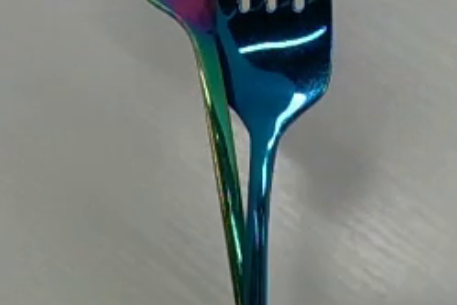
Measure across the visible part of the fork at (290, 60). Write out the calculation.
Real size ~ 1.9 cm
Endpoints: (226, 65), (331, 58)
Size in pixels = sqrt((331 - 226)**2 + (65 - 58)**2) = 105 px
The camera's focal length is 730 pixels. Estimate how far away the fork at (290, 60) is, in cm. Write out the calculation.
Depth = focal length * real size / size in pixels = 730 * 1.9 / 105 = 13.2 cm
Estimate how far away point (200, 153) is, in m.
0.211
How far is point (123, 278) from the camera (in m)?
0.211
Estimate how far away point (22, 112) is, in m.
0.223
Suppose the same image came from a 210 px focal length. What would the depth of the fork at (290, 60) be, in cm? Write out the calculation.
Depth = focal length * real size / size in pixels = 210 * 1.9 / 105 = 3.8 cm
